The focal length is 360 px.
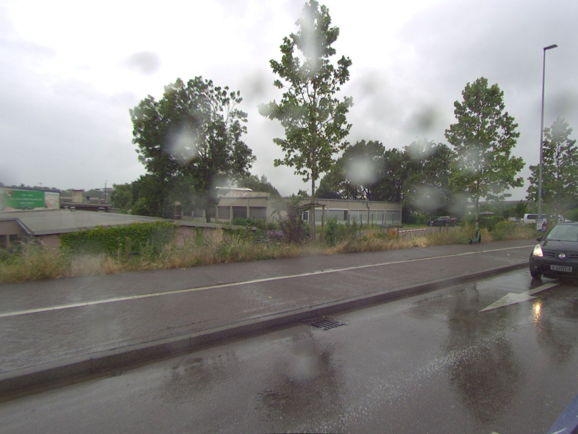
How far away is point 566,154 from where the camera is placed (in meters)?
26.4

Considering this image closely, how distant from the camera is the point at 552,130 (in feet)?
87.7

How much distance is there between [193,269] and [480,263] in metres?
7.95

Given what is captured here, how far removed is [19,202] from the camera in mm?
46430

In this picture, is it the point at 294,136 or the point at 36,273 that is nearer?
the point at 36,273

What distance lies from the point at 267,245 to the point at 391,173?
207 ft

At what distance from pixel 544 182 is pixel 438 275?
25185mm

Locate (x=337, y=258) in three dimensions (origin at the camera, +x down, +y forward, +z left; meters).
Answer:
(1.14, 10.10, -1.37)

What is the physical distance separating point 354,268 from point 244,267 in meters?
2.62

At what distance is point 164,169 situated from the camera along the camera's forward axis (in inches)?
1259

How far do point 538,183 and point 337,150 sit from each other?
23.5m

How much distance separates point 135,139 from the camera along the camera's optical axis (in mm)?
33233

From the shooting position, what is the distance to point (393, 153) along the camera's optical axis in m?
69.6

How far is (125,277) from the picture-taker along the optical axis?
22.7 ft

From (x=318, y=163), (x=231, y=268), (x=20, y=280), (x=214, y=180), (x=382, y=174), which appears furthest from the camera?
(x=382, y=174)

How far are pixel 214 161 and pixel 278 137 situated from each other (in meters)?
23.6

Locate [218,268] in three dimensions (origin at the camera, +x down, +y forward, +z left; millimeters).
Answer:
(1103, 8080, 1561)

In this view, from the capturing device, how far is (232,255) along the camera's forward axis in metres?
9.66

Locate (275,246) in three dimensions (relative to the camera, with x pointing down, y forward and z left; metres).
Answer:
(0.82, 10.31, 0.39)

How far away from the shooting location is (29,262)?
6841 mm

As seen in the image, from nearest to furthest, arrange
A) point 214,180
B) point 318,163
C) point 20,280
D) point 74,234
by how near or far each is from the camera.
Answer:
point 20,280, point 318,163, point 74,234, point 214,180

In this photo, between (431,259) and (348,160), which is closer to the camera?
(431,259)

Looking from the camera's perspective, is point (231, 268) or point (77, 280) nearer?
point (77, 280)
